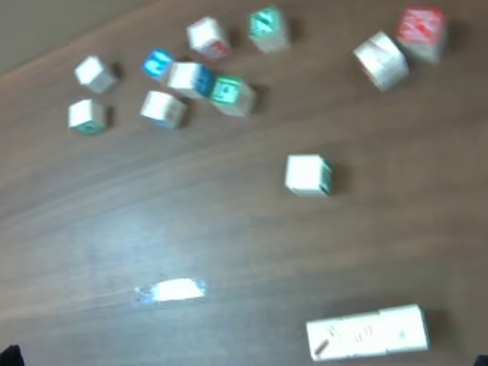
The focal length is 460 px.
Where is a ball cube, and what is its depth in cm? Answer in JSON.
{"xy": [163, 109], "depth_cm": 50.5}
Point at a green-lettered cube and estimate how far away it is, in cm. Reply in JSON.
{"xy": [232, 96], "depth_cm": 46.6}
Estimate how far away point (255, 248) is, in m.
0.449
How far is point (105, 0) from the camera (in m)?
0.593
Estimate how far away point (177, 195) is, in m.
0.505
